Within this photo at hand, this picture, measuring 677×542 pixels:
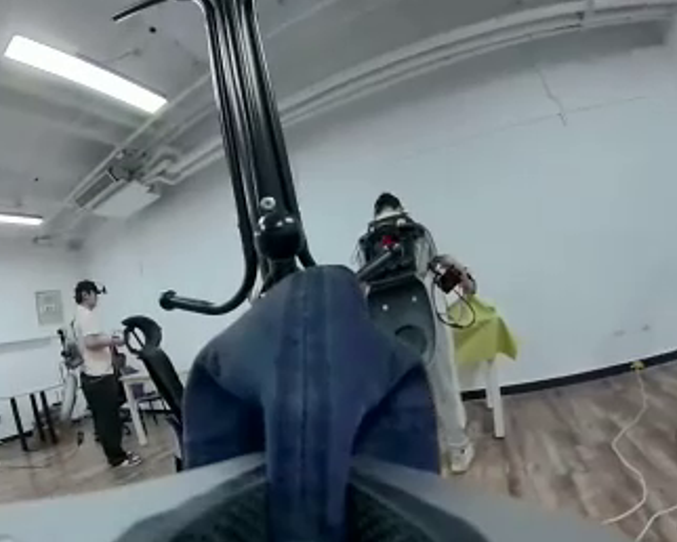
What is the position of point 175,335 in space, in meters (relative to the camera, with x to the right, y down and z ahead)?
(-2.181, 0.845, 3.880)

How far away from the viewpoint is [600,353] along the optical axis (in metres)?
2.13

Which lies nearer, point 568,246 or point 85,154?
point 568,246

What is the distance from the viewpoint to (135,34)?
2.22m

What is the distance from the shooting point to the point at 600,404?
174.4 cm

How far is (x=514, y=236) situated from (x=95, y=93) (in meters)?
4.09

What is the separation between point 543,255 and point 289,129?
2720 mm

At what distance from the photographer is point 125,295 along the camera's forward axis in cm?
434.8

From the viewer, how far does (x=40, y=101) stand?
2.21 m

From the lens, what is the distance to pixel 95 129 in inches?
113.27

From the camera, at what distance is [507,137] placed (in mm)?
2482

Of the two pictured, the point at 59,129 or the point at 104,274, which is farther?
the point at 104,274

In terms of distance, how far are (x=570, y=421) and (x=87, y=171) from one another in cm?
571.1

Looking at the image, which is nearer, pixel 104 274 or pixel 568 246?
pixel 568 246

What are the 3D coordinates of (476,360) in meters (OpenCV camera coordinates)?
(0.800, 0.505, 1.726)

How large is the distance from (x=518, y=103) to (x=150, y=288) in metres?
4.84

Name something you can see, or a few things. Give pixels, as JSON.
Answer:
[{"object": "dark blue cap", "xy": [308, 372]}]

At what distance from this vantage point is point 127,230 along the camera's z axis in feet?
14.14
